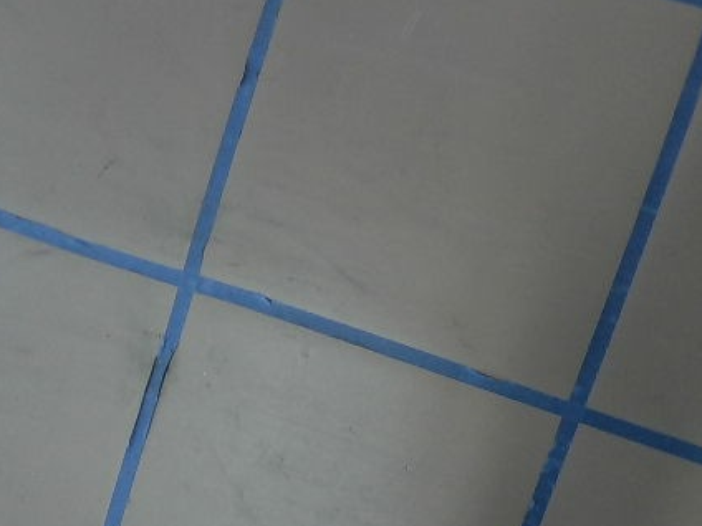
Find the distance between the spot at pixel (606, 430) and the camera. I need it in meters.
~0.434 m
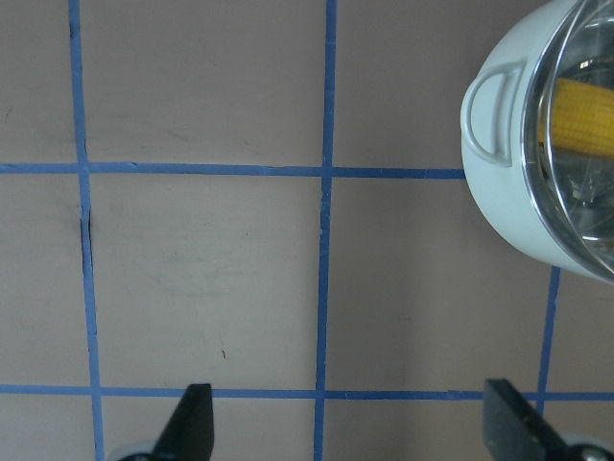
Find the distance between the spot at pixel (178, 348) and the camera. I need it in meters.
~0.469 m
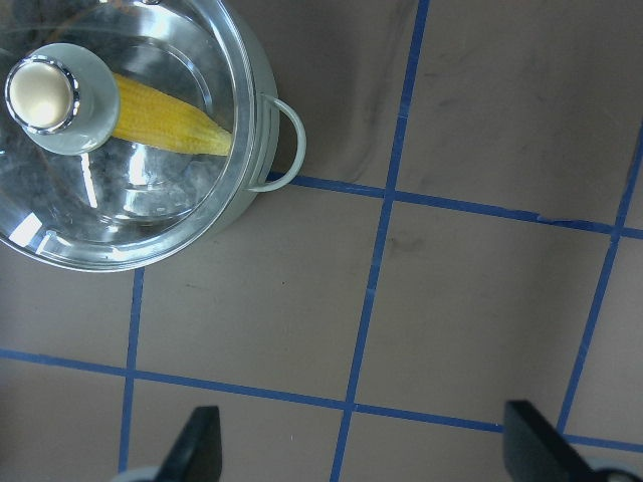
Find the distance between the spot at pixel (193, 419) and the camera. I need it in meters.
~0.134 m
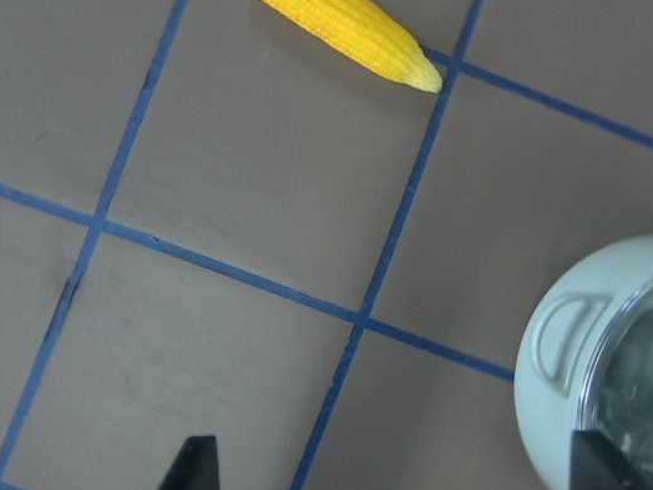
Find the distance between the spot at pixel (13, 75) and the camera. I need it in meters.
~0.495 m
